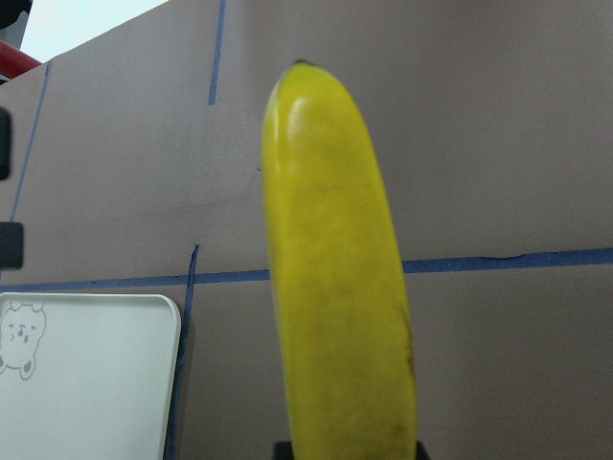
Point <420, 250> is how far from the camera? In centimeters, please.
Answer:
34.7 cm
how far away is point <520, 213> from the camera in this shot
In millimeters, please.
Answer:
317 mm
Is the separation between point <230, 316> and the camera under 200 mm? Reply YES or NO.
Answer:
NO
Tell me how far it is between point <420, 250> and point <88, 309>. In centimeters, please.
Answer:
41.2 cm
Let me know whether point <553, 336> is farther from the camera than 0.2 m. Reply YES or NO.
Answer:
YES
